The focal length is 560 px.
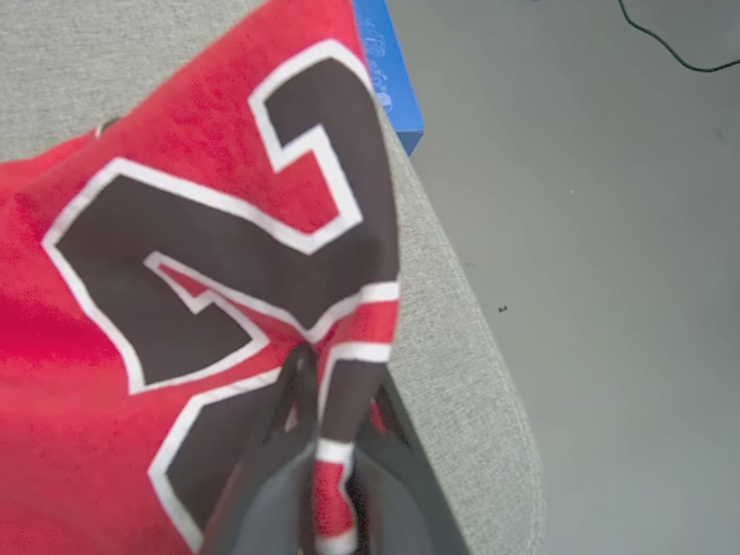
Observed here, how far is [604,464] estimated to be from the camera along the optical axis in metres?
0.671

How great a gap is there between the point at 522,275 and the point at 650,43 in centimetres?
52.8

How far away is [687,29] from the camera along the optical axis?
3.341 feet

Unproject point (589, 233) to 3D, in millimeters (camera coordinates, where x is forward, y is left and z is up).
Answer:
(792, -298, 59)

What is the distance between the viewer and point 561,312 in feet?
2.398

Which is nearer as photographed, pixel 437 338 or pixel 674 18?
pixel 437 338

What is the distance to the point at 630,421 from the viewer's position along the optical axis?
2.307ft

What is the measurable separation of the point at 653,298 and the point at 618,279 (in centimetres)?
5.5

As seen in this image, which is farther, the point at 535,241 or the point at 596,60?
the point at 596,60

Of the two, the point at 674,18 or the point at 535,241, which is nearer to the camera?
the point at 535,241

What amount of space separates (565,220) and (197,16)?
646 mm

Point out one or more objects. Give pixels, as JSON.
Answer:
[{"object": "blue box", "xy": [388, 63]}]

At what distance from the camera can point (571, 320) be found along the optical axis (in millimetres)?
731

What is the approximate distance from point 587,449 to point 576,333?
0.471 ft

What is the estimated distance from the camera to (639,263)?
31.35 inches

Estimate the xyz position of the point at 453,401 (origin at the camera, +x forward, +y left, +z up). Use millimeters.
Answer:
(188, -28, -42)

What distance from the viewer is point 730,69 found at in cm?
100.9

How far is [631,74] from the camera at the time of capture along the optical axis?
0.934 m
